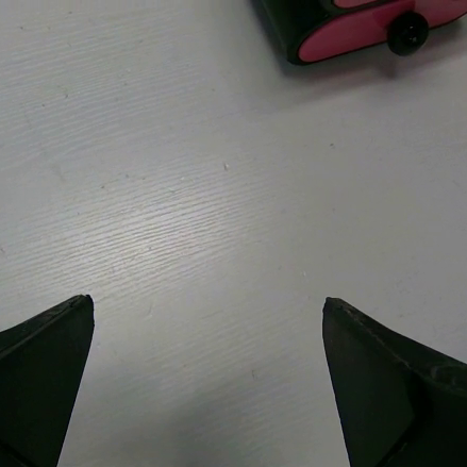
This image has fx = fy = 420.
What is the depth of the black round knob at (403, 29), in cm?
32.7
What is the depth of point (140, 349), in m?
0.281
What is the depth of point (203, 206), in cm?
30.5
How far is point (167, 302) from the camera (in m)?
0.289
